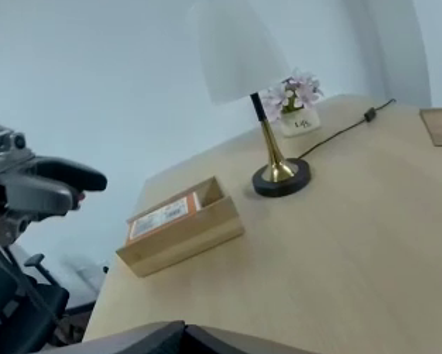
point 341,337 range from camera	17.5 centimeters.
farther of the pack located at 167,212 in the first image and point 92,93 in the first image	Point 92,93 in the first image.
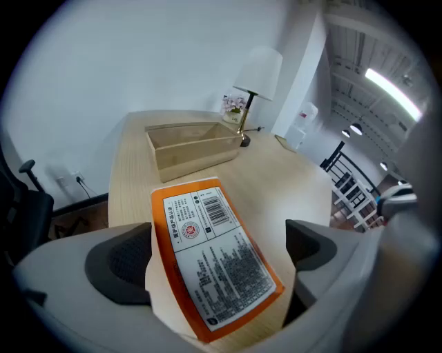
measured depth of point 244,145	43.6 centimeters.
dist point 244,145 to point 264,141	23.1 centimeters.
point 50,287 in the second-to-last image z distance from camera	87.2 centimeters.
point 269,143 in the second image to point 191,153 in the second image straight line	54.0 centimeters.
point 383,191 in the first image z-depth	35.0 centimeters.
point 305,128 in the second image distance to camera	145.6 centimeters.
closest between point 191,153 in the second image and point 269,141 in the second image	Point 191,153 in the second image.
